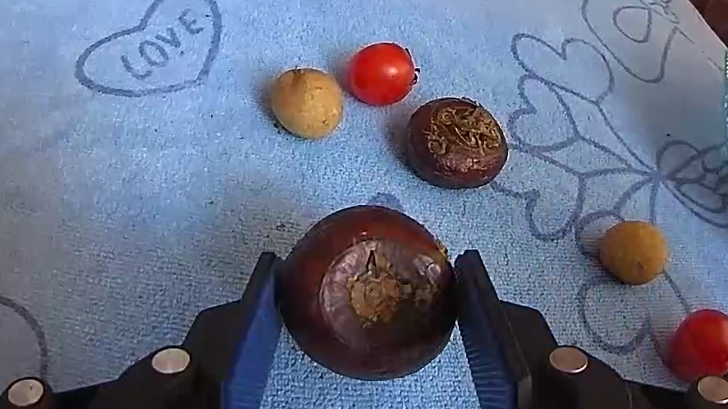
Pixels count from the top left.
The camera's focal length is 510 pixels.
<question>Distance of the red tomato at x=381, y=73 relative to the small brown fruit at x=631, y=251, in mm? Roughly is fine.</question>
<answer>121</answer>
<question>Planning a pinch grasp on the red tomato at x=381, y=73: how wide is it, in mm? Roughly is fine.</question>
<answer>29</answer>
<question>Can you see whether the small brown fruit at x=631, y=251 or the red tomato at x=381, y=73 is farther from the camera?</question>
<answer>red tomato</answer>
